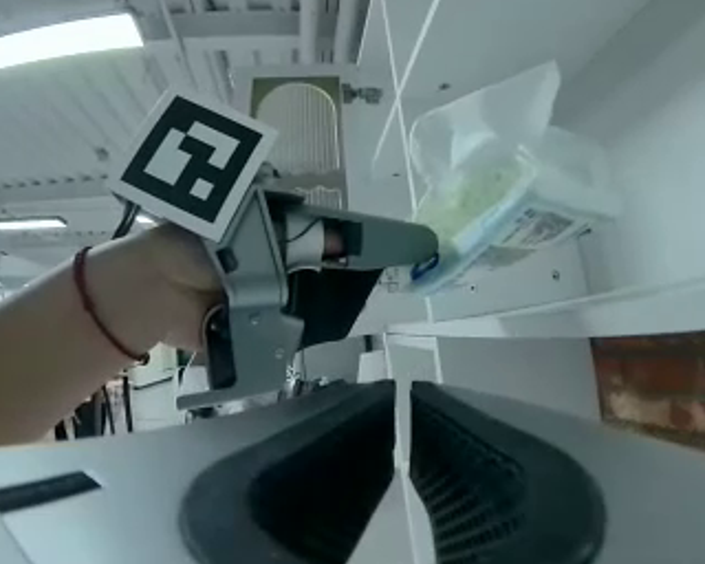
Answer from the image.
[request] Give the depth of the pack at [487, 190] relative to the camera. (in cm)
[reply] 17.4 cm
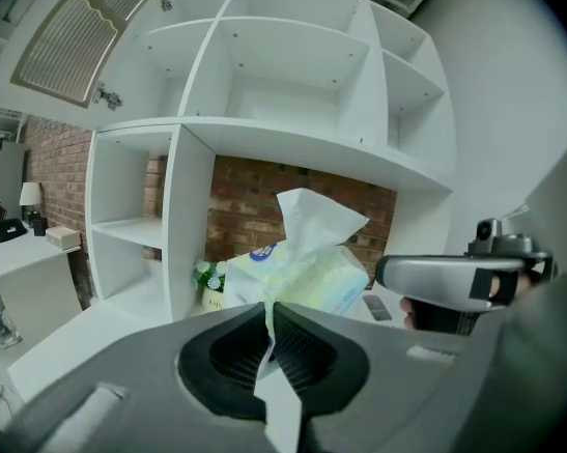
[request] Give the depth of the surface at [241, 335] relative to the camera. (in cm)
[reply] 7.3 cm
